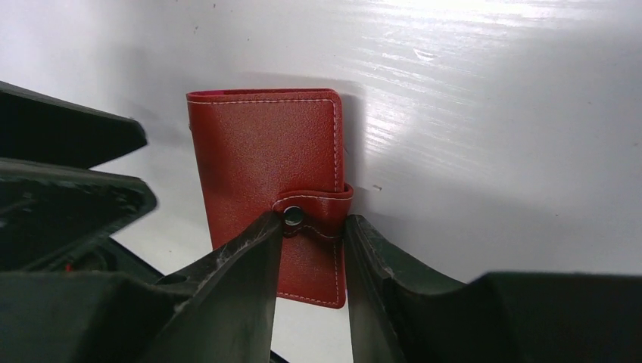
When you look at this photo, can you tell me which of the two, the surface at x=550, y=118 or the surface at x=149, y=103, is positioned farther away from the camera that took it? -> the surface at x=149, y=103
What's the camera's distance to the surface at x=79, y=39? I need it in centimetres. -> 23.1 centimetres
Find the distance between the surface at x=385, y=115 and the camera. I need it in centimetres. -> 13.2 centimetres
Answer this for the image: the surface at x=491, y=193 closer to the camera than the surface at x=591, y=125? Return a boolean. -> false
